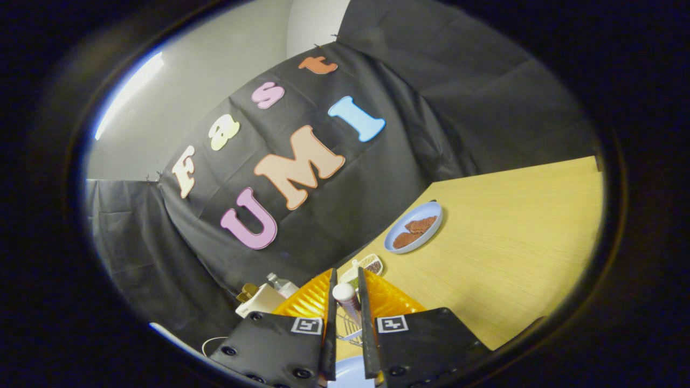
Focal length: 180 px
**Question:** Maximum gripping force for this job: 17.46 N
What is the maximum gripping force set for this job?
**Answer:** The maximum gripping force is 17.46 N.

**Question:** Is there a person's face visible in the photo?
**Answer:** No, there isn't.

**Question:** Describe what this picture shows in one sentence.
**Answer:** A fisheye view of a gripper with orange-yellow fingers over a light wooden table holding a plate of brown food and a few other items, with colourful letters spelling "Fast UMI" on a black cloth behind it.

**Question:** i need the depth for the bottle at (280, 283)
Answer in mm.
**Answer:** approximately 433 mm

